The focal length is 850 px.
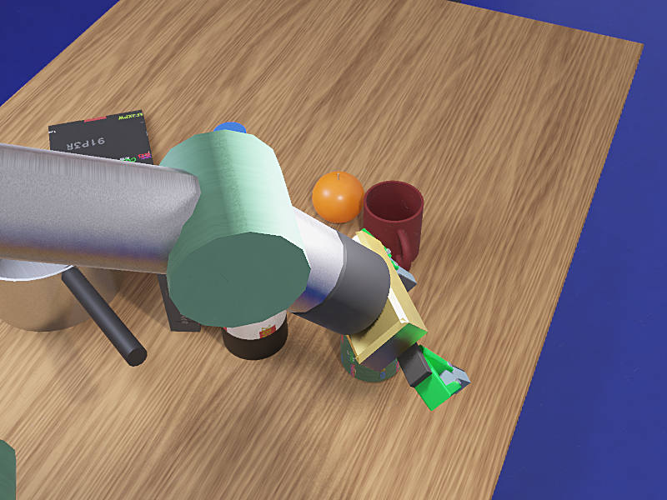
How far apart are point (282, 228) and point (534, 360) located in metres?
0.57

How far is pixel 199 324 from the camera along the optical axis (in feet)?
3.21

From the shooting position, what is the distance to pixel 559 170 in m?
1.17

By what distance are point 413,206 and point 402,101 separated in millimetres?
284

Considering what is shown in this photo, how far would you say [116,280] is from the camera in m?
1.01

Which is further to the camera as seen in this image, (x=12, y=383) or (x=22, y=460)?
(x=12, y=383)

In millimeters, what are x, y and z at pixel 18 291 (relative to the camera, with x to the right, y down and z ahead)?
(-346, 45, 928)

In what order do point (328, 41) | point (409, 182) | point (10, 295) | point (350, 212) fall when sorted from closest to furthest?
point (10, 295) → point (350, 212) → point (409, 182) → point (328, 41)

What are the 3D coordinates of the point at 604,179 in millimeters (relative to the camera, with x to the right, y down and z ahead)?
(768, -199, 2392)

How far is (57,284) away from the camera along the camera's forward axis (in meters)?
0.93

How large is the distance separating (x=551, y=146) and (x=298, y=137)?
0.36 metres

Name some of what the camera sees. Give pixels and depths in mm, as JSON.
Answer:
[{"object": "mug", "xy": [395, 208], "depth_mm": 1067}]

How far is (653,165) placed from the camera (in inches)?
95.66

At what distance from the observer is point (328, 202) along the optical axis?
105.9 centimetres

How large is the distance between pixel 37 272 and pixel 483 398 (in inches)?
22.03

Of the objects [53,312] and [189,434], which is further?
[53,312]

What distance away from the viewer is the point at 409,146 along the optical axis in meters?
1.20

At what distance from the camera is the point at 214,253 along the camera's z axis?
17.78 inches
